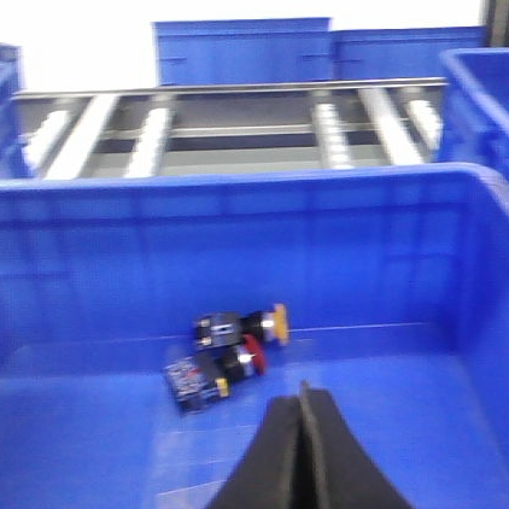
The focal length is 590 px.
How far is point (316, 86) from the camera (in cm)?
100.7
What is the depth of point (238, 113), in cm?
101.2
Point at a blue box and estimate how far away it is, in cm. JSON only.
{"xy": [407, 53], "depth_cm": 147.7}
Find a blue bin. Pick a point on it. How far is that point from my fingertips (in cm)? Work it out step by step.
Where the fingertips would meet: at (301, 437), depth ≈ 11.7 cm
Blue bin: at (275, 48), depth ≈ 124.6 cm
Forward = object depth − fingertip depth = 124.6 − 11.7 = 112.9 cm
Right of the fingertips ≈ -4.7 cm
Down from the fingertips ≈ -51.1 cm
Distance = √(forward² + right² + down²) = √(112.9² + (-4.7)² + (-51.1)²) = 124.0 cm
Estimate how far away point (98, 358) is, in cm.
51.1
